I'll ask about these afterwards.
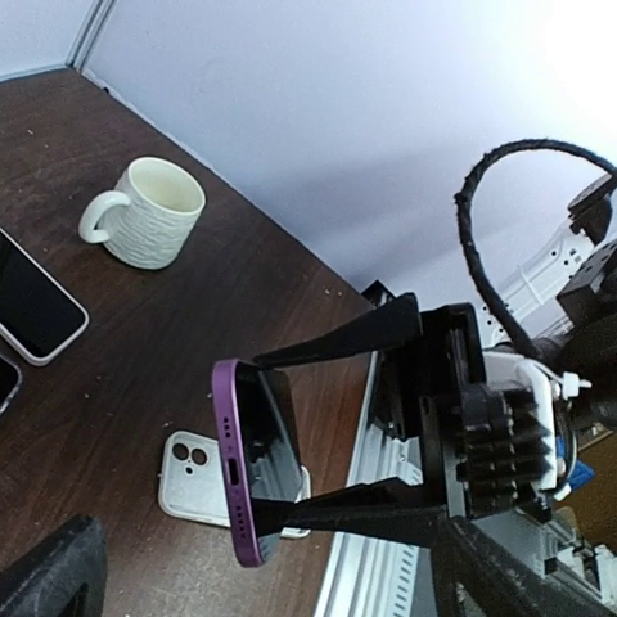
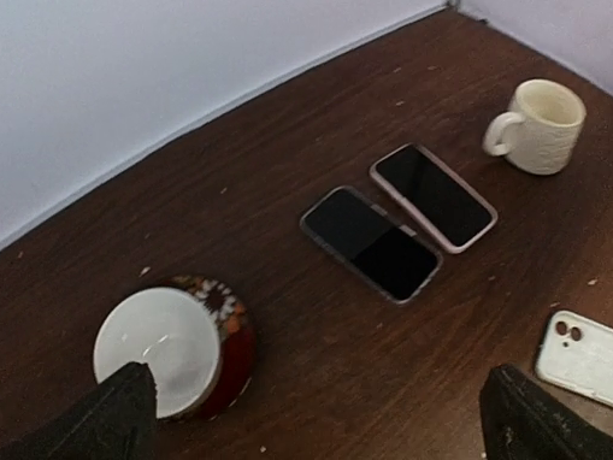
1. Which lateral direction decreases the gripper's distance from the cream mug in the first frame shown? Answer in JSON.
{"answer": "left"}
